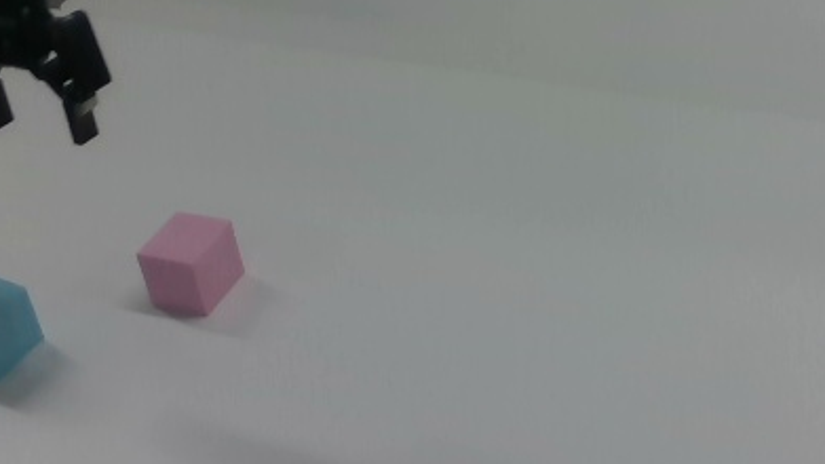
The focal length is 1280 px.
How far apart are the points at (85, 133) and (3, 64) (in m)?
0.082
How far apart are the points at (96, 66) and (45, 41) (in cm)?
4.0
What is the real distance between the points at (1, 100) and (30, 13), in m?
0.119
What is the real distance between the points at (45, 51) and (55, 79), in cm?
2.5
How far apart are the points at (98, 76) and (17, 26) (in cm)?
6.8
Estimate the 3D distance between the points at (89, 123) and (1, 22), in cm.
9.8
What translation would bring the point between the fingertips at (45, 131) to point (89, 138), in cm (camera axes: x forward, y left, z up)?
-2.4, -4.2, -0.5
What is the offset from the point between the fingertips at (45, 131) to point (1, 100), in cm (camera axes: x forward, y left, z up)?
1.4, 4.0, 2.5
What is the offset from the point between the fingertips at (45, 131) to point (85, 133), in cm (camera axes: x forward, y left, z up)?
-3.5, -4.1, -0.2
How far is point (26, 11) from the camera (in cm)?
93.4
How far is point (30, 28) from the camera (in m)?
0.938
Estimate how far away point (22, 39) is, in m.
0.948
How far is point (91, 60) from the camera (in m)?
0.951
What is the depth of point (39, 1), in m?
0.937
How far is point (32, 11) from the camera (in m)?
0.934
